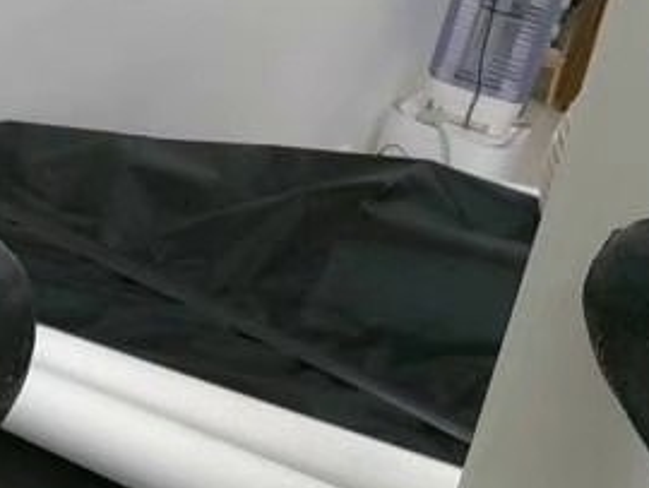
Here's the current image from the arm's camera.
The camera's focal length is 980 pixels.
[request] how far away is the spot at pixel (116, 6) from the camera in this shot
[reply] The camera is 85.7 cm from the spot at pixel (116, 6).
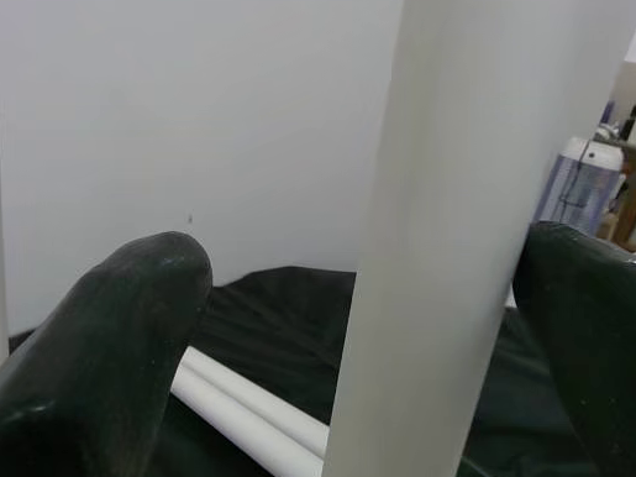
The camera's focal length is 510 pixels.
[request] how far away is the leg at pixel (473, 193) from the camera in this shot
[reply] The camera is 8.1 cm from the leg at pixel (473, 193).
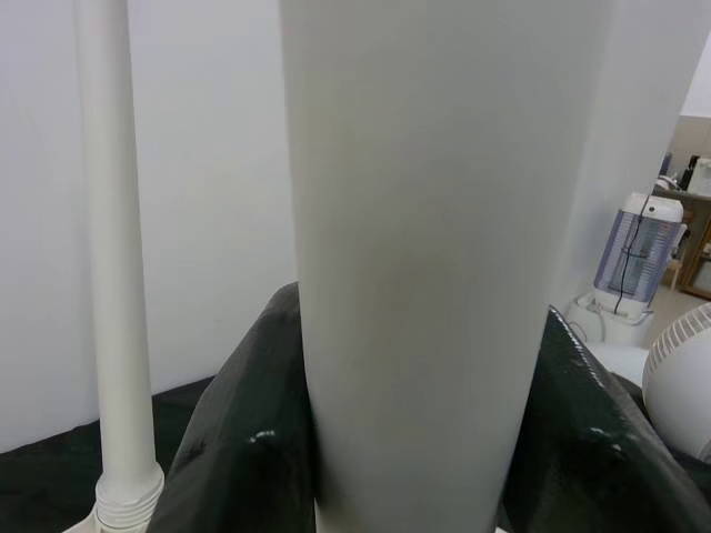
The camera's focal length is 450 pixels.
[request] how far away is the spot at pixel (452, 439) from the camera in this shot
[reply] The camera is 5.7 cm from the spot at pixel (452, 439).
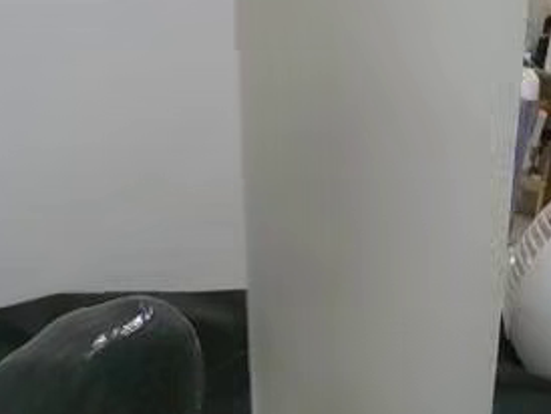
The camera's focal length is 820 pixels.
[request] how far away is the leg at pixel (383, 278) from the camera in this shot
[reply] The camera is 8.8 cm from the leg at pixel (383, 278).
